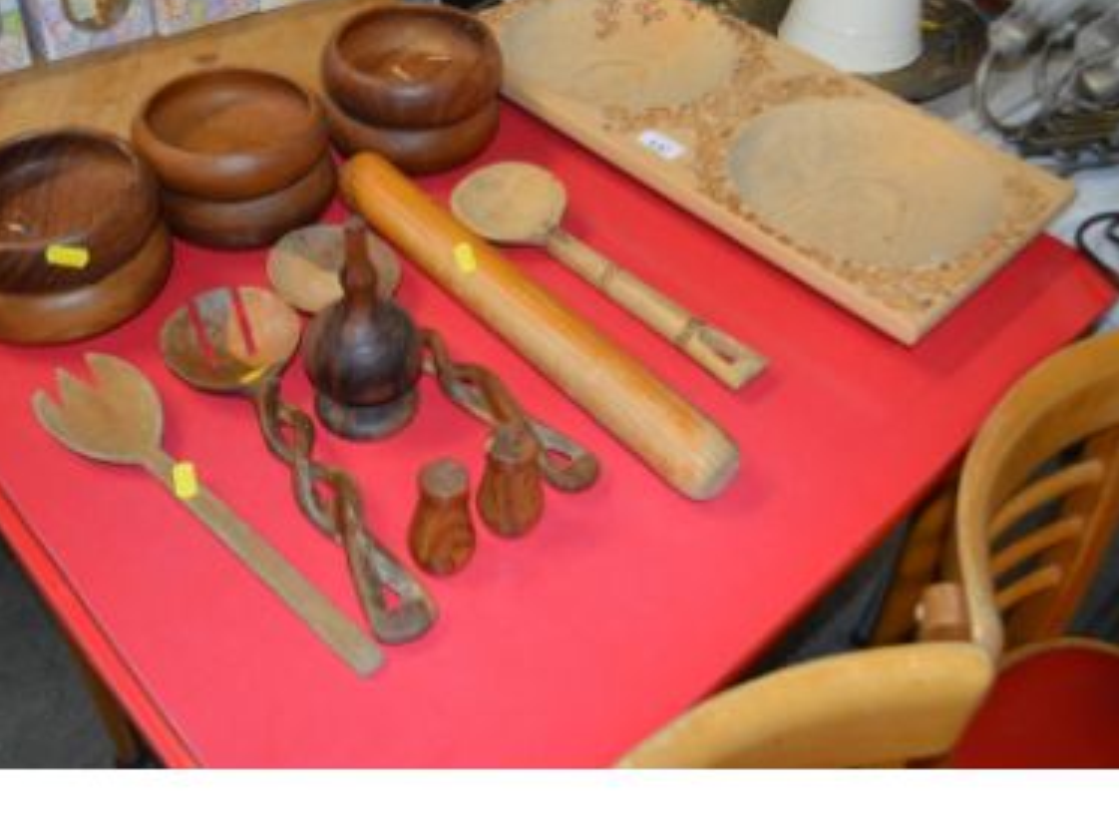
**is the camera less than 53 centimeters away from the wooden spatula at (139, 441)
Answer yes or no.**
No.

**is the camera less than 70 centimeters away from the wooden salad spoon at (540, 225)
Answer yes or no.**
No.

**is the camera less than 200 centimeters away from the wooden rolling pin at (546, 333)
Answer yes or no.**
Yes.

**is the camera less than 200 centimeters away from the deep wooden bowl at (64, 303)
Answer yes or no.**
Yes.

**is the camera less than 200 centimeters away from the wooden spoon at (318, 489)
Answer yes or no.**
Yes.

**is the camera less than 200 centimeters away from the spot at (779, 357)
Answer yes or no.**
Yes.

